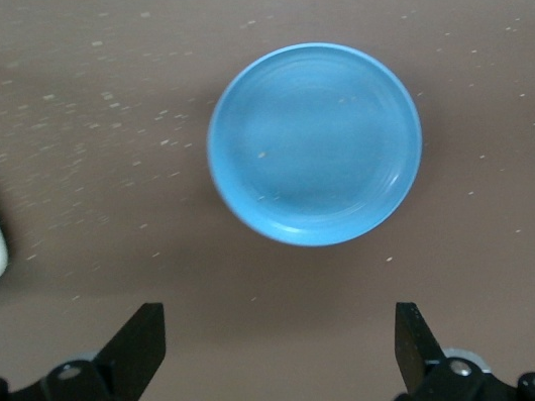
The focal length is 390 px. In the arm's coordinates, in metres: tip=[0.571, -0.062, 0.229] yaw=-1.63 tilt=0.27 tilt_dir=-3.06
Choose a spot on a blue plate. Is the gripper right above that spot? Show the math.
Blue plate: pixel (314, 142)
Going straight down, the gripper lands at: (285, 143)
Error right in the picture ~ 0.028 m
Error up in the picture ~ 0.000 m
Picture right, in the arm's axes = (cos(yaw), sin(yaw)) = (cos(-1.63), sin(-1.63)) = (-0.059, -0.998)
Picture up, in the arm's axes = (-sin(yaw), cos(yaw)) = (0.998, -0.059)
Move = error right * picture right + error up * picture up = 0.028 * (-0.059, -0.998) + 0.000 * (0.998, -0.059) = (-0.002, -0.028) m
New position = tip + move = (0.571, -0.062) + (-0.002, -0.028) = (0.569, -0.090) m
Length of the move = sqrt((-0.002)**2 + (-0.028)**2) = 0.028 m
Lined up (within 0.02 m)? 0.028 >= 0.02, so no
